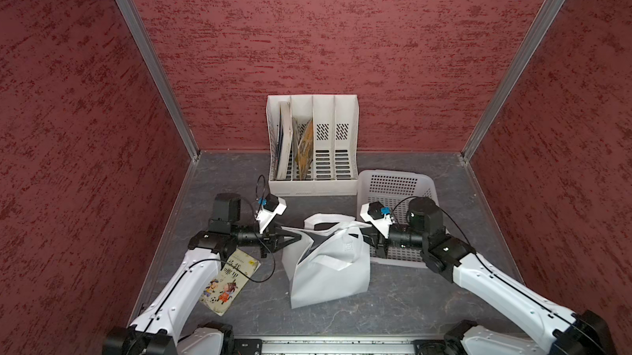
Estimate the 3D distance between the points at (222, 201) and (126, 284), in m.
0.476
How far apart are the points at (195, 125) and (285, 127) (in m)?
0.439
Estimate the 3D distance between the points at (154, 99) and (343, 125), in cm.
68.7
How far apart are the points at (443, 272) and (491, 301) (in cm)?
9.8
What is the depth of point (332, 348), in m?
0.772
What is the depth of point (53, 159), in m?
0.601
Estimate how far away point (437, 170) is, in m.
1.184
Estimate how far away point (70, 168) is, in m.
0.644
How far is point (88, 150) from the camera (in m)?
0.695
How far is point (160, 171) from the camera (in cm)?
101.4
